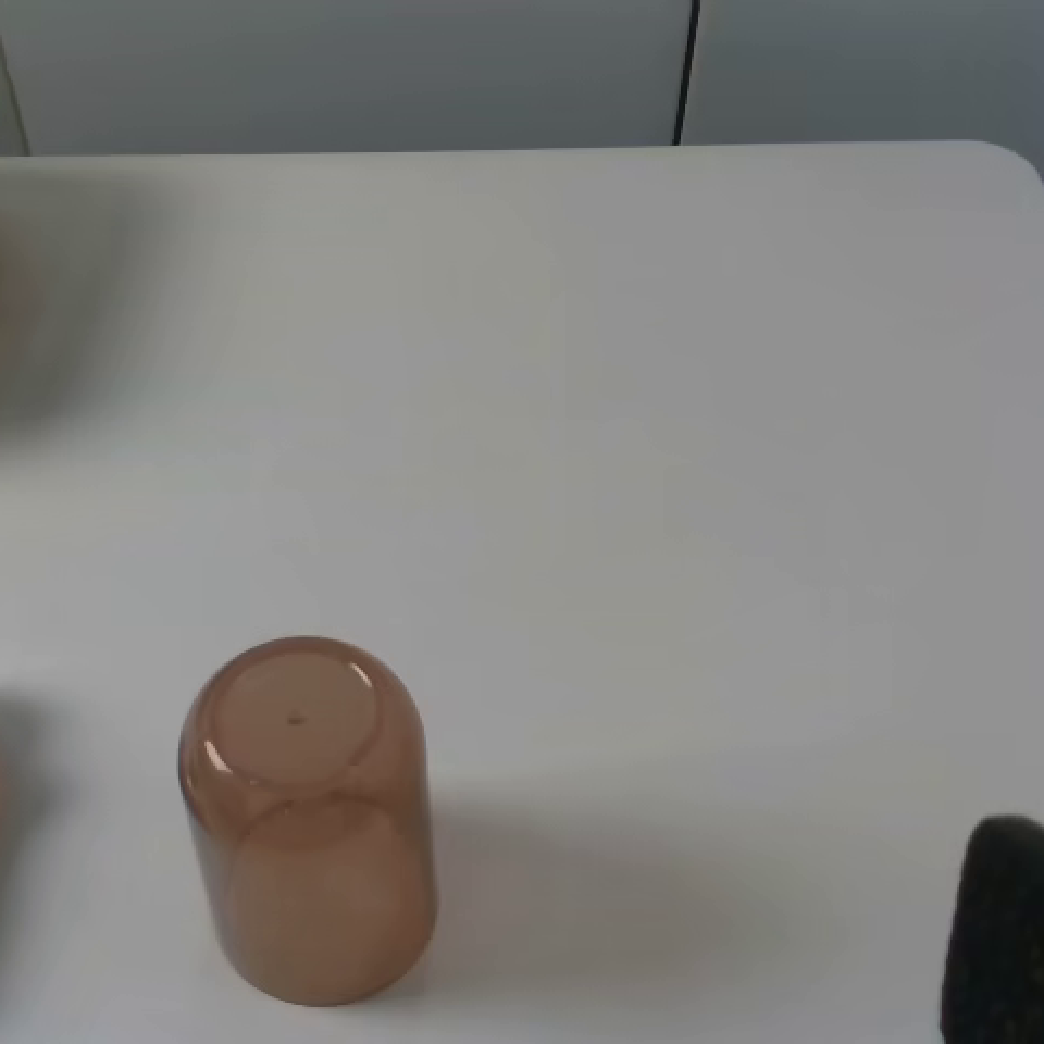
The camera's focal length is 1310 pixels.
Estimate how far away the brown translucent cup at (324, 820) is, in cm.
33.2
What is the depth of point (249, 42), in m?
0.756
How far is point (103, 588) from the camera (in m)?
0.474
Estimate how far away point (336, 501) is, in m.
0.500
